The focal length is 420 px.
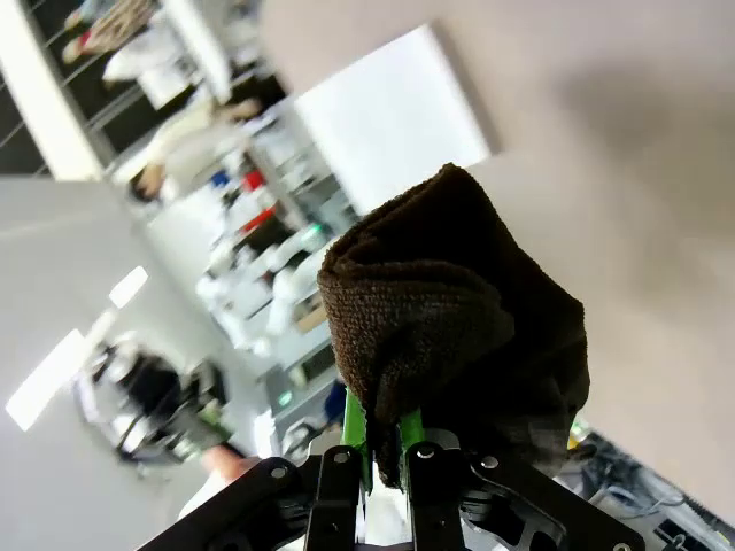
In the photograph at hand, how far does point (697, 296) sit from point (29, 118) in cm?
630.1

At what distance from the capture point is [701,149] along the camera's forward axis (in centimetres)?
13.3

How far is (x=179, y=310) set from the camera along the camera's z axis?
5045mm

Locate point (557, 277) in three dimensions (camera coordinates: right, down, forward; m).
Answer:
(0.156, -0.007, 0.315)

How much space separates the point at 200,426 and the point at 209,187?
6.117m

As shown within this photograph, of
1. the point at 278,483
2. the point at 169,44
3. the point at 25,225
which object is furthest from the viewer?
the point at 169,44

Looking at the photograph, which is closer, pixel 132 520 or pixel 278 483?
pixel 278 483

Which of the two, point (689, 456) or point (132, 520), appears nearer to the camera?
point (689, 456)

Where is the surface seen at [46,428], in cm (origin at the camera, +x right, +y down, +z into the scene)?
(-172.4, 77.1, 168.0)

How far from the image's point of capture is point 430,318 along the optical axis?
118 mm

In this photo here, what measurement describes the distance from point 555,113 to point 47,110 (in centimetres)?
615.3

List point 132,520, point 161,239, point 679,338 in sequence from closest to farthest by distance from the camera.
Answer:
point 679,338
point 132,520
point 161,239

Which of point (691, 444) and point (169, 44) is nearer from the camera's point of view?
point (691, 444)

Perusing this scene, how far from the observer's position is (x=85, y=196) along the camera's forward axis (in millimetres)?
4210

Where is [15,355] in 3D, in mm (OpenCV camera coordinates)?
(-2020, 400, 1765)

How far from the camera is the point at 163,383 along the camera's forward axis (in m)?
0.394

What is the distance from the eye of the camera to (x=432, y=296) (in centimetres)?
11.7

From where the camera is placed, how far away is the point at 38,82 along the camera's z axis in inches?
149.30

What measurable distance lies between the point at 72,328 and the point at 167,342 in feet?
4.998

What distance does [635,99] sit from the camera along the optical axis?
0.151 metres

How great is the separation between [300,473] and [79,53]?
4729 millimetres

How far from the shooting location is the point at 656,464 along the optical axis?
313mm

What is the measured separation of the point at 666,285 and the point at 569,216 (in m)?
0.082
